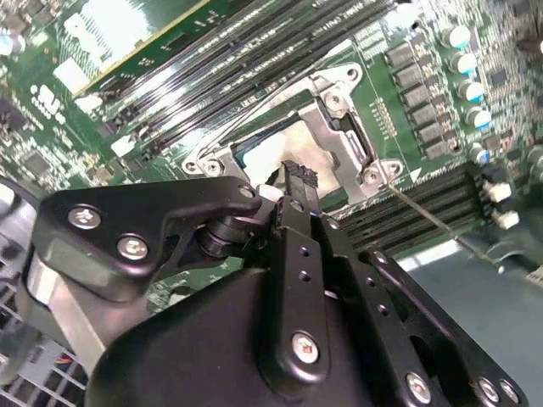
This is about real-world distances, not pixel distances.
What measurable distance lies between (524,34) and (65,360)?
0.329 m

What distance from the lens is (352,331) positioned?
8.2 centimetres

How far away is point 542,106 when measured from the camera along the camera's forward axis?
0.161 metres

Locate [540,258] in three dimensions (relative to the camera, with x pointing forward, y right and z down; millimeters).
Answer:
(168, 137, 29)

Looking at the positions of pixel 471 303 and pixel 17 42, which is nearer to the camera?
pixel 17 42

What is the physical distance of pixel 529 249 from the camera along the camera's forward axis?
17.5cm

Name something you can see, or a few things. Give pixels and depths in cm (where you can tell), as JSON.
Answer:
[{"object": "dark memory bank", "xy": [440, 192], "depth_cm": 18.5}, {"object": "thin wire lever", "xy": [439, 224]}]

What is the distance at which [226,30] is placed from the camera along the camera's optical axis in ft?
0.478

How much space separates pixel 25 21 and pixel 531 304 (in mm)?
265

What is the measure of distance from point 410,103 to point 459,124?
33 millimetres

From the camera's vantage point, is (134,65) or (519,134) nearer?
(134,65)

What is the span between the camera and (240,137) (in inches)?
6.72

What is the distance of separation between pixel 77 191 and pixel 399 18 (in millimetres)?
143

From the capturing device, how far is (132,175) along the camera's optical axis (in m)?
0.187

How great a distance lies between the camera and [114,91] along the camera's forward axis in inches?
5.87

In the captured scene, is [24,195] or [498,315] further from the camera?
[24,195]

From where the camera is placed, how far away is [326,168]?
0.562ft

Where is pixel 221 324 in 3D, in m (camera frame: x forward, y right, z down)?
(0.066, -0.009, 0.024)
